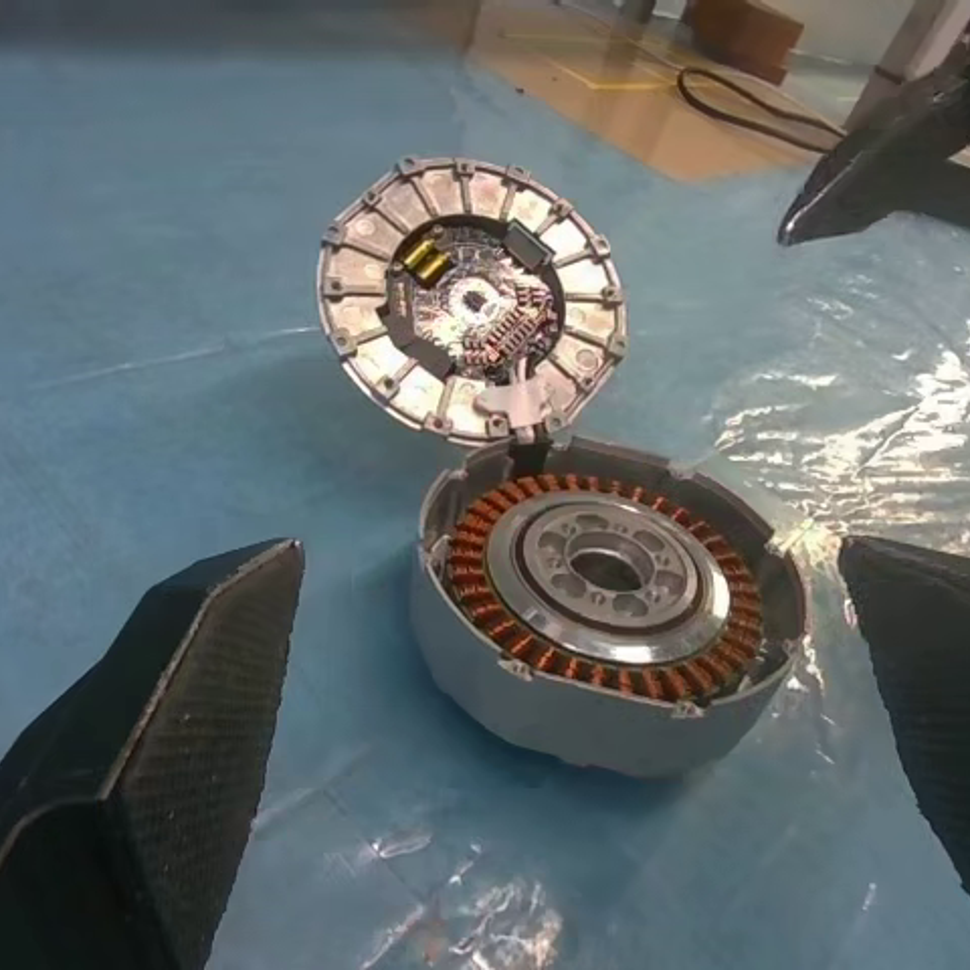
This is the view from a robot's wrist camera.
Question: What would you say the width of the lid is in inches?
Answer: 3.5 in

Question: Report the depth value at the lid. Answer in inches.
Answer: 9.3 in

